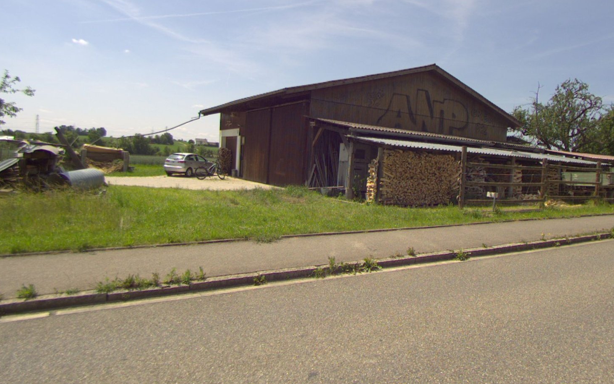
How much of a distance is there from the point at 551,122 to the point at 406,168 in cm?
2418

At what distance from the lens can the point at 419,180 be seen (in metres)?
15.4

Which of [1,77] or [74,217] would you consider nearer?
[74,217]

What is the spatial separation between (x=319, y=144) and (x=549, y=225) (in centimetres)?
1180

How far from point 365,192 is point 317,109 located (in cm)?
602

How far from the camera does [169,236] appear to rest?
671 cm

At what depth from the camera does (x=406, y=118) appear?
884 inches

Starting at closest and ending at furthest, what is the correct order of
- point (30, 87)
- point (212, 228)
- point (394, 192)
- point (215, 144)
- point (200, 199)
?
point (212, 228) < point (200, 199) < point (394, 192) < point (30, 87) < point (215, 144)

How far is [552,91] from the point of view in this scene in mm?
34586

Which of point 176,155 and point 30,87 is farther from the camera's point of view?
point 176,155

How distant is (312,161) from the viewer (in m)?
19.6

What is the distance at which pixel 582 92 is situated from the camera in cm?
3511

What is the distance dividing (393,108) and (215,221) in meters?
16.0

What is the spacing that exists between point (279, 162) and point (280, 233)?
14387mm

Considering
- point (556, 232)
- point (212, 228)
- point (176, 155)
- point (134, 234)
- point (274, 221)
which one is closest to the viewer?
point (134, 234)

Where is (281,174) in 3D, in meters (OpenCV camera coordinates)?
(-1.28, -0.89, 21.37)

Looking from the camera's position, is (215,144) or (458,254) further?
(215,144)

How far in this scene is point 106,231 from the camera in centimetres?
681

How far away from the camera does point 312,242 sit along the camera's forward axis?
6966mm

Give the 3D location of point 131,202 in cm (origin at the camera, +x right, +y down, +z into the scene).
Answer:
(-433, 25, 1054)

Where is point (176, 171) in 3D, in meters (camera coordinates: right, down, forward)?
(-8.31, -1.26, 26.89)

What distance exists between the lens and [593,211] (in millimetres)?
12911

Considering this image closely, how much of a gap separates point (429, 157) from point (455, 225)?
6.59 meters
